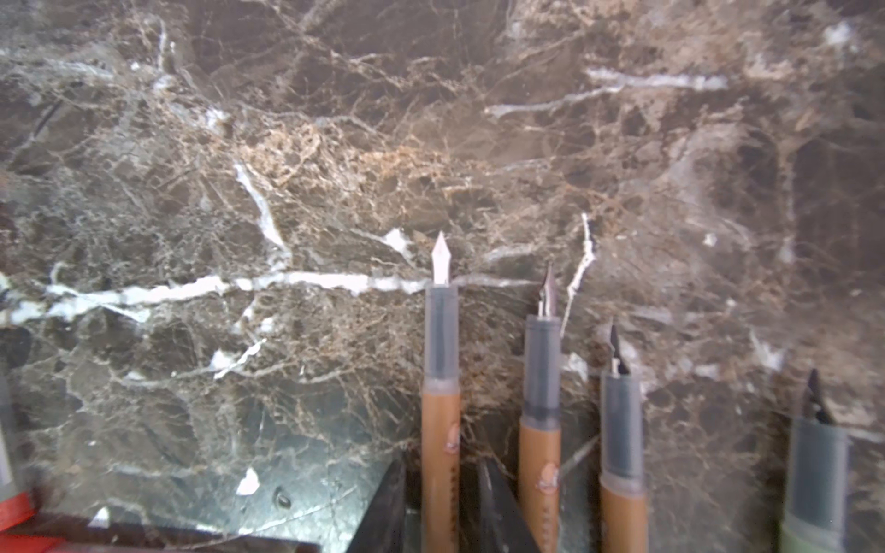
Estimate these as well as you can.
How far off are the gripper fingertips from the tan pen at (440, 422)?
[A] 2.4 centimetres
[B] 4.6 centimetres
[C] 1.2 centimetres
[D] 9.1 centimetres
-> [C] 1.2 centimetres
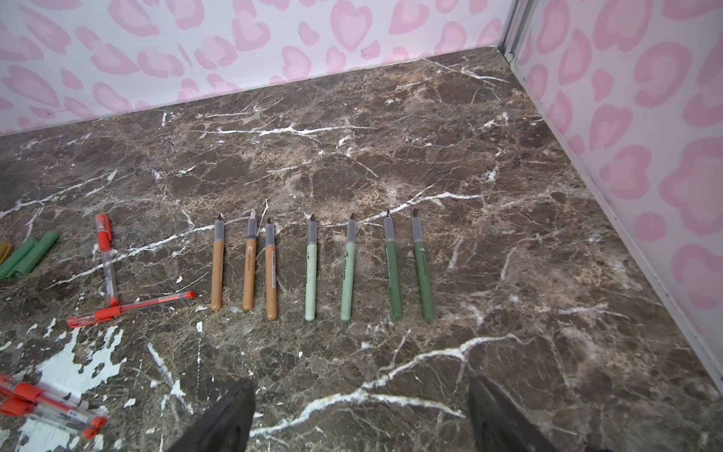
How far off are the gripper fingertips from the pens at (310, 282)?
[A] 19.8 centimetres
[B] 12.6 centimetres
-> [A] 19.8 centimetres
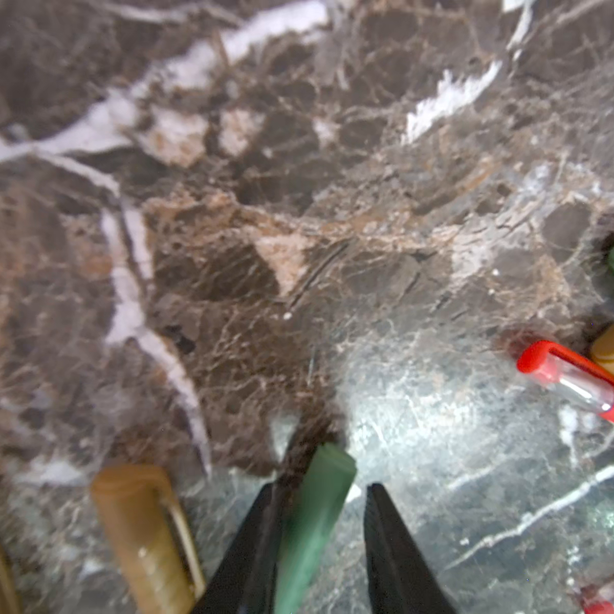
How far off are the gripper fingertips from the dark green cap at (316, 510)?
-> 0.3 centimetres.
